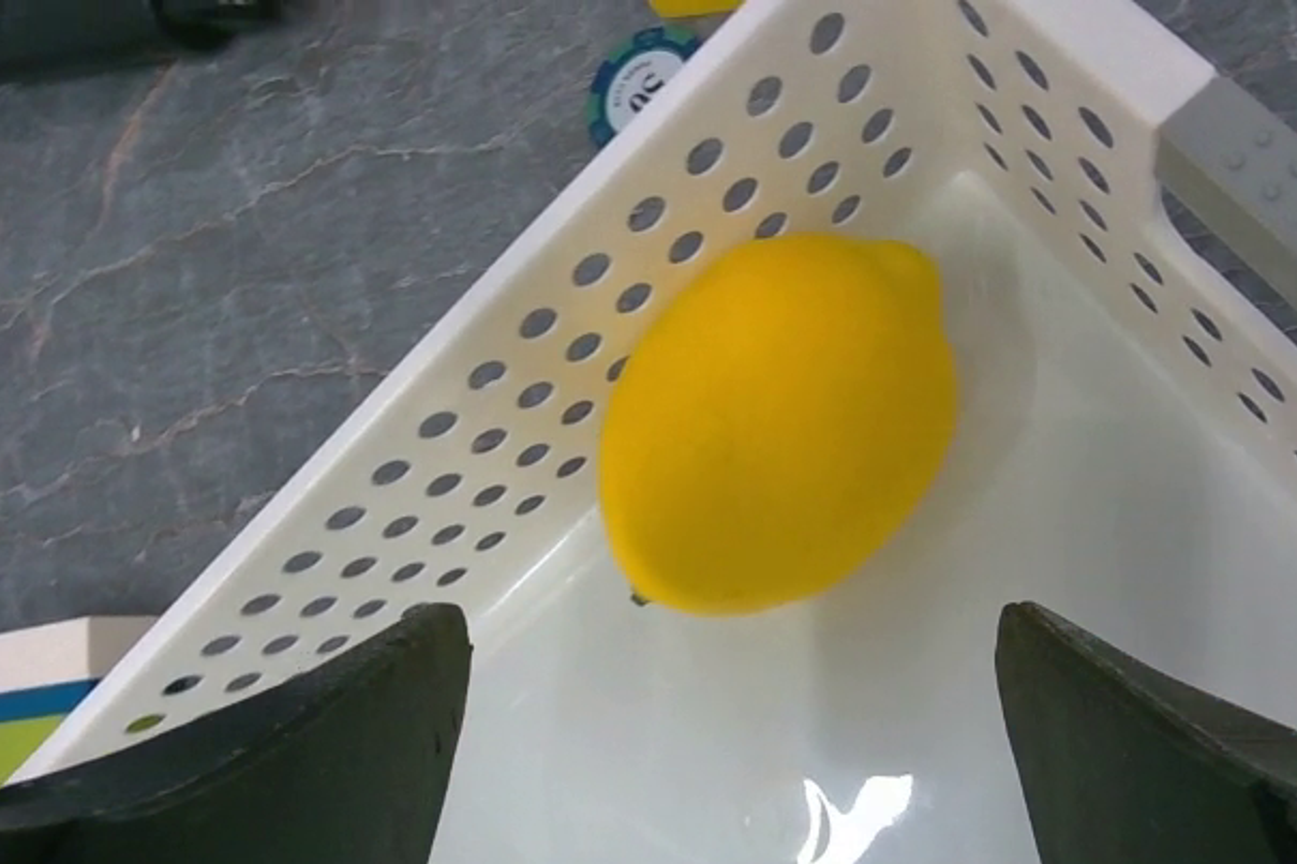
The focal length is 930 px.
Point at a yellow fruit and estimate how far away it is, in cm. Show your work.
Pixel: (781, 412)
Edge pixels: (777, 239), (777, 603)
Size in the image = 603 − 239 = 364 px
Real size ≈ 7.2 cm
Distance from the camera = focal length × real size ÷ size in the image = 930 × 7.2 ÷ 364 = 18.4 cm
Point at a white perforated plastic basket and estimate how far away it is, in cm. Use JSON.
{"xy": [710, 762], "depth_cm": 22.9}
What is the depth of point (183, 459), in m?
0.318
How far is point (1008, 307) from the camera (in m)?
0.212
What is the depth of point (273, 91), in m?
0.318
